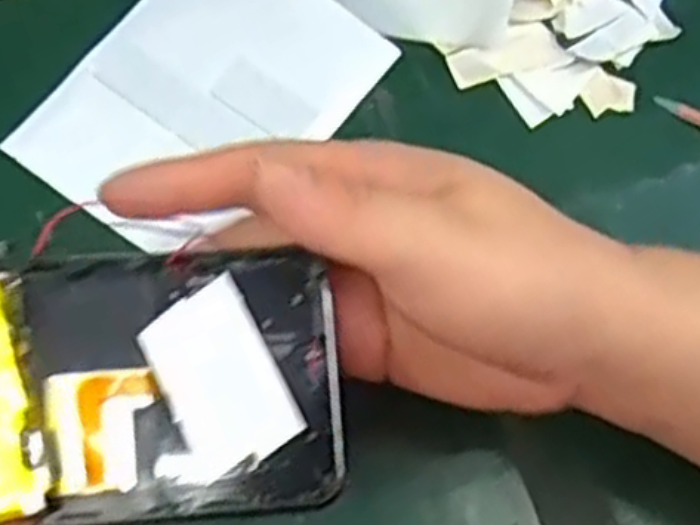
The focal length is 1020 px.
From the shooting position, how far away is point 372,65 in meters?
0.413

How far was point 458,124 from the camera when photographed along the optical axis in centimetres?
41.1

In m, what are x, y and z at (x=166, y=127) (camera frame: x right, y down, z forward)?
(-0.072, -0.053, 0.396)

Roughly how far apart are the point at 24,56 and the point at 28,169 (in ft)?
0.167

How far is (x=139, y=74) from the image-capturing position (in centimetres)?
40.4

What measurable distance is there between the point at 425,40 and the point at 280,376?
189mm

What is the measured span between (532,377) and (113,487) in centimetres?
12.0

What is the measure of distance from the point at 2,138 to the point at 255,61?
4.09 inches

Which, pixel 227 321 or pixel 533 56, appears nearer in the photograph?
pixel 227 321

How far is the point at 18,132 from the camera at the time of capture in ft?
1.293

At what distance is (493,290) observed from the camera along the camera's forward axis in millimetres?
271

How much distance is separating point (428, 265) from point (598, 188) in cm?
16.8

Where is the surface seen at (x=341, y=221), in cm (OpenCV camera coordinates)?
(-0.2, -1.1, 26.3)

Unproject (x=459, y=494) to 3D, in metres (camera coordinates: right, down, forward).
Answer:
(0.039, 0.082, 0.365)

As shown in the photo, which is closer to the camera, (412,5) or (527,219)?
(527,219)

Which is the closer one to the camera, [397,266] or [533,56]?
[397,266]

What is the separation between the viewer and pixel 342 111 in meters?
0.404

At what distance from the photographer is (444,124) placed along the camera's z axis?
0.411 metres

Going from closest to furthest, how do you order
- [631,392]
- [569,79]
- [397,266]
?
[397,266], [631,392], [569,79]

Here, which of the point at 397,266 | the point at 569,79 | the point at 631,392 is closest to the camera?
the point at 397,266

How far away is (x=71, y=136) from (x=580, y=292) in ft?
0.698

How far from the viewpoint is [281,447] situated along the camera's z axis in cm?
28.0

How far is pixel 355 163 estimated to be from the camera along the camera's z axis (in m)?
0.290
